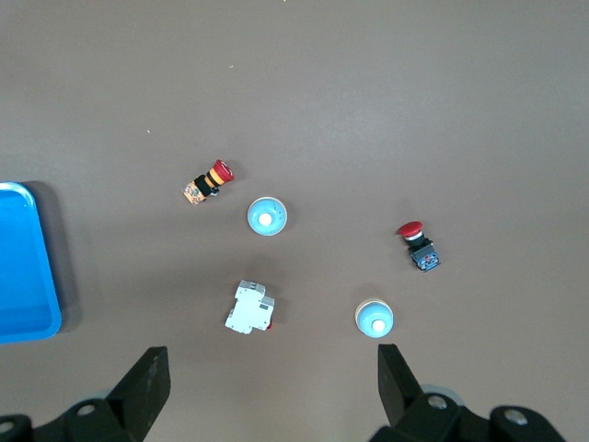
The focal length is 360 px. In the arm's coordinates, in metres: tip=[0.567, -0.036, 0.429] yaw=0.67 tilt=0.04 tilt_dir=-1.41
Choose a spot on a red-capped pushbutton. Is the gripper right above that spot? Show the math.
Red-capped pushbutton: pixel (411, 229)
Spot straight below the gripper: (292, 219)
Error right in the image ≈ 0.190 m
Error up in the image ≈ -0.014 m
Image right, in the arm's axes = (cos(yaw), sin(yaw)) = (cos(0.67), sin(0.67)) = (0.784, 0.621)
Image up, in the arm's axes = (-sin(yaw), cos(yaw)) = (-0.621, 0.784)
Move = error right × image right + error up × image up = 0.190 × (0.784, 0.621) + (-0.014) × (-0.621, 0.784) = (0.158, 0.107) m
Goal = tip + move = (0.567, -0.036) + (0.158, 0.107) = (0.725, 0.071) m
Distance to move = √(0.158² + 0.107²) = 0.191 m
Lined up (within 0.02 m)? 0.191 ≥ 0.02, so no
